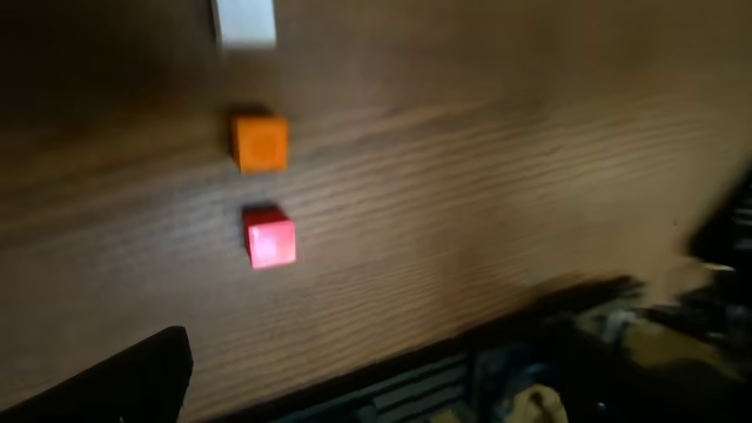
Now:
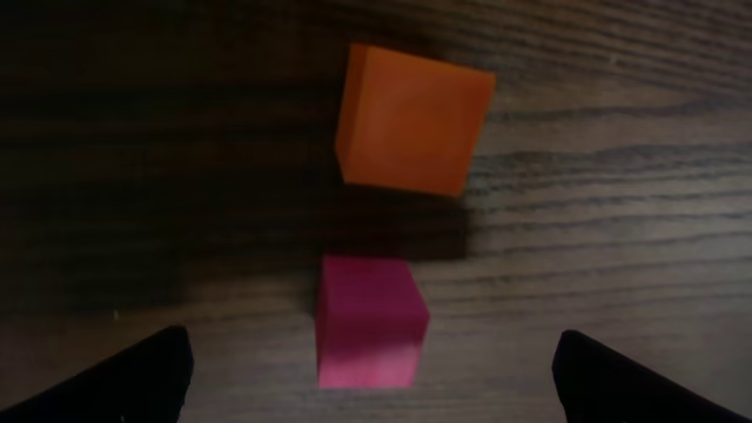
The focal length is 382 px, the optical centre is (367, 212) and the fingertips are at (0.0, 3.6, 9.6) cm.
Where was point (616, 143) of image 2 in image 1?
[363, 134]
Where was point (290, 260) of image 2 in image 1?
[226, 212]
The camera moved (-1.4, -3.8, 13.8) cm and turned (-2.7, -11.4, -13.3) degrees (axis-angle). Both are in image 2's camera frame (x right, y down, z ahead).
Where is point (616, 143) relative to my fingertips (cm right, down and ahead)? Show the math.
Same point in image 1: (363, 134)
Lens distortion: small
Corrected for the turn = (363, 134) rotated by (2.7, 11.4, 13.3) degrees = (461, 123)
Disparity in x = 461 − 616 = -155 px
Pixels from centre = 461 − 367 = 94 px
Depth = (focal length × move right − pixels from centre × move ahead) / disparity = (382 × (-1.4) − 94 × 13.8) / (-155) = (-534.8 − 1297.2) / (-155) = -1832 / (-155) = 11.8 cm
Right of the camera = (x − centre x) × depth / focal length = (616 − 367) × 11.8 / 382 = 7.7 cm
Down from the camera = (y − centre y) × depth / focal length = (143 − 212) × 11.8 / 382 = -2.1 cm
Offset = (right, down, depth) − fingertips = (7.7, -2.1, 11.8) − (0.0, 3.6, 9.6) = (7.7, -5.7, 2.2) cm
Between the fingers? no
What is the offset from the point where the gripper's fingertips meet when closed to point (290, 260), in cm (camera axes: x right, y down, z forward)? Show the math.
Same point in image 1: (226, 212)
Lens distortion: small
Corrected for the turn = (226, 212) rotated by (2.7, 11.4, 13.3) degrees = (312, 172)
Disparity in y = 172 − 260 = -88 px
Pixels from centre = 172 − 212 = -40 px
Depth = (focal length × move down − pixels from centre × move ahead) / disparity = (382 × (-3.8) − (-40) × 13.8) / (-88) = (-1451.6 − (-552)) / (-88) = -899.6 / (-88) = 10.2 cm
Right of the camera = (x − centre x) × depth / focal length = (290 − 367) × 10.2 / 382 = -2.1 cm
Down from the camera = (y − centre y) × depth / focal length = (260 − 212) × 10.2 / 382 = 1.3 cm
Offset = (right, down, depth) − fingertips = (-2.1, 1.3, 10.2) − (0.0, 3.6, 9.6) = (-2.1, -2.3, 0.6) cm
Between the fingers? no
